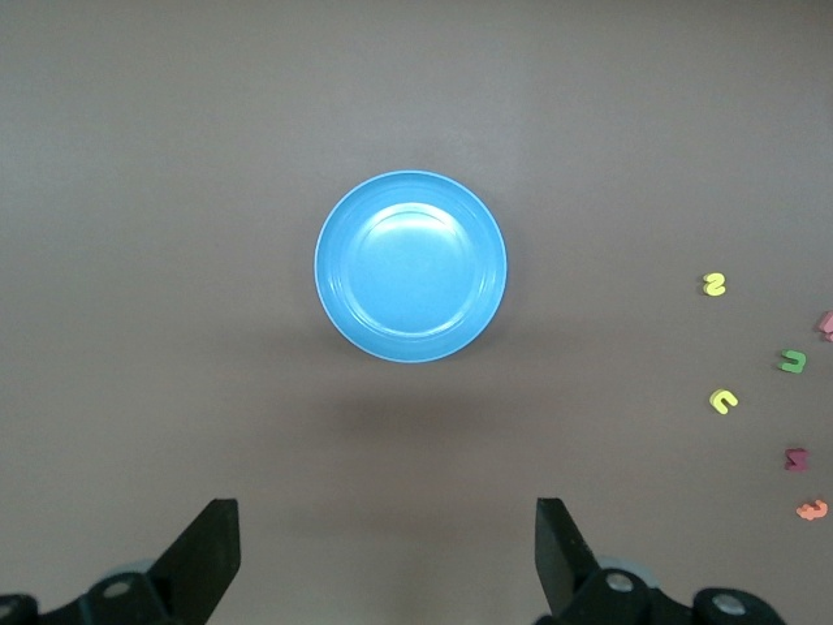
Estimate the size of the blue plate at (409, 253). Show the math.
Actual span ≈ 19.6 cm
Edges: (410, 171), (410, 362)
Span in the image = 362 - 171 = 191 px
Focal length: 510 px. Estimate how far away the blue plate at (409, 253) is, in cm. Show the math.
Depth = focal length · actual span / span in the image = 510 · 19.6 / 191 = 52.3 cm
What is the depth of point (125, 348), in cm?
55.3
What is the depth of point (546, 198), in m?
0.53
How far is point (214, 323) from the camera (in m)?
0.55
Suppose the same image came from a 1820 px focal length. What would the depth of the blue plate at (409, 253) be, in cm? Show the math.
Depth = focal length · actual span / span in the image = 1820 · 19.6 / 191 = 186.8 cm
